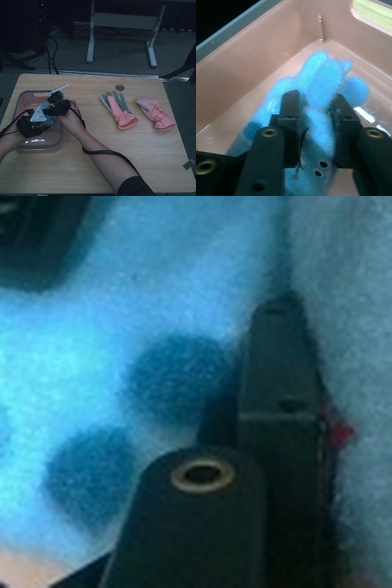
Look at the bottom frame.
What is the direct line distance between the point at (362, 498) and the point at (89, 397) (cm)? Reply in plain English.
Between the point at (362, 498) and the point at (89, 397), the distance is 4.0 centimeters.
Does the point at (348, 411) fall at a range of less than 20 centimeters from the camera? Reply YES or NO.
YES
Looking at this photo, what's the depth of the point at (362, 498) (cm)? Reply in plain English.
In camera coordinates, the point at (362, 498) has a depth of 7.9 centimeters.
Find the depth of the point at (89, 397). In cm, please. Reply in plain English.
The point at (89, 397) appears at a camera distance of 10.2 centimeters.
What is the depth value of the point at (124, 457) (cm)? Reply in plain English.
From where the picture was taken, the point at (124, 457) is about 10.1 centimeters away.
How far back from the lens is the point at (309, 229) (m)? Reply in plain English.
The estimated depth of the point at (309, 229) from the camera is 0.098 meters.
